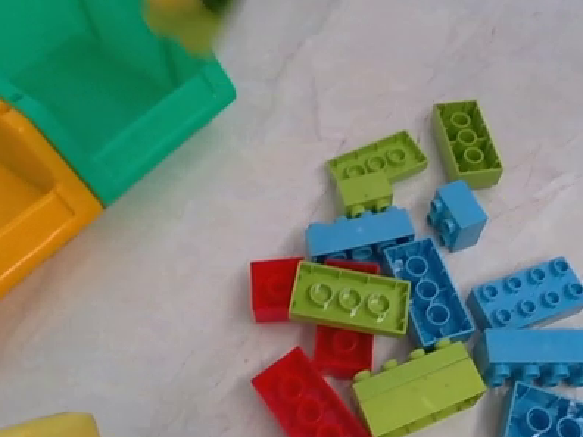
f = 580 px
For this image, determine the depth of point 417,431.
I'd estimate 30.7 centimetres.
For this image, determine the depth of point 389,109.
I'd estimate 43.4 centimetres.
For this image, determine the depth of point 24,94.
I'd estimate 34.4 centimetres.
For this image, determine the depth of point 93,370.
I'd estimate 33.7 centimetres.
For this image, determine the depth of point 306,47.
I'd estimate 47.3 centimetres.
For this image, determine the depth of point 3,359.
I'd estimate 34.4 centimetres.
